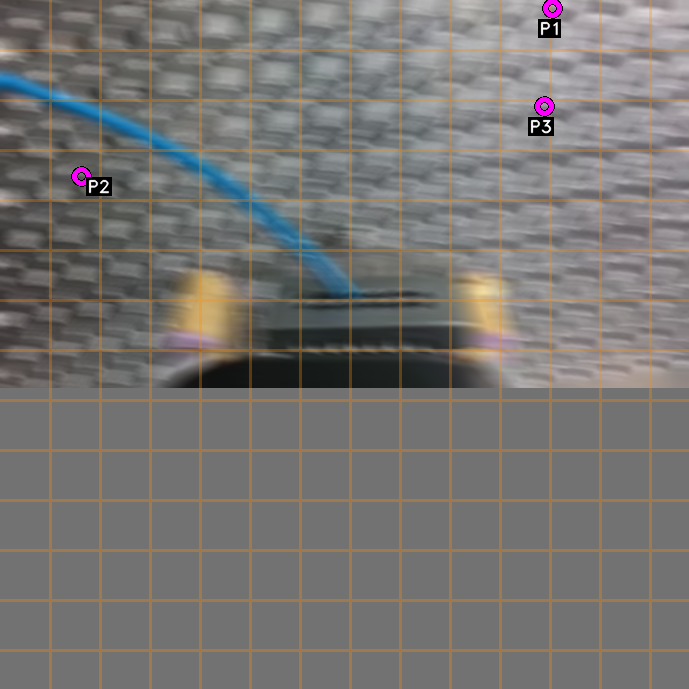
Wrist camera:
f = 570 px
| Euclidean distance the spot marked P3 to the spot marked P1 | 4.2 centimetres |
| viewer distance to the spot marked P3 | 26.3 centimetres |
